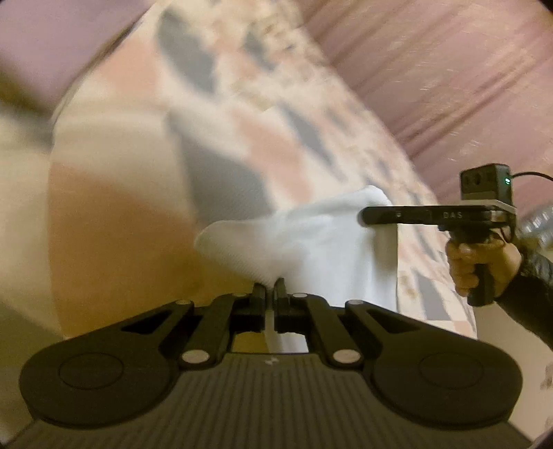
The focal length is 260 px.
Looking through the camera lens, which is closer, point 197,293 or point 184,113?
point 197,293

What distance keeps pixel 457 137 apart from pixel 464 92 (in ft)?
1.133

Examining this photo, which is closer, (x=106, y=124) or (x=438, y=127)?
(x=106, y=124)

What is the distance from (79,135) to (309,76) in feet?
2.475

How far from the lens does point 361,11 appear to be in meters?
1.258

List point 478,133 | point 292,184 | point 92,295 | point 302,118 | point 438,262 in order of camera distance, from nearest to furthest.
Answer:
point 92,295
point 292,184
point 302,118
point 438,262
point 478,133

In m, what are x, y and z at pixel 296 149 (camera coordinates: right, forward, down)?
(0.043, 0.417, -0.116)

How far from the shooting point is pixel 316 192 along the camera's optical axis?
0.409m

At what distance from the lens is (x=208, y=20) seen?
376 millimetres

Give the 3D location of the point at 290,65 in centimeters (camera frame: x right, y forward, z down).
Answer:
(6.0, 67.1, -46.3)

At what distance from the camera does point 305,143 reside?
1.483 feet

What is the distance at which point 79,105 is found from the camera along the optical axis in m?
0.175

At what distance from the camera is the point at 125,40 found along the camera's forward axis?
234mm

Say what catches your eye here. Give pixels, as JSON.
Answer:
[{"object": "white cloth", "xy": [311, 241]}]

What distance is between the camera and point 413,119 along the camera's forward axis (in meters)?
1.517

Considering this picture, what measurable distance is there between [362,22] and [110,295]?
1.977m

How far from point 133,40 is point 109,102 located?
135mm

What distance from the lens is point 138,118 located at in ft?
0.712
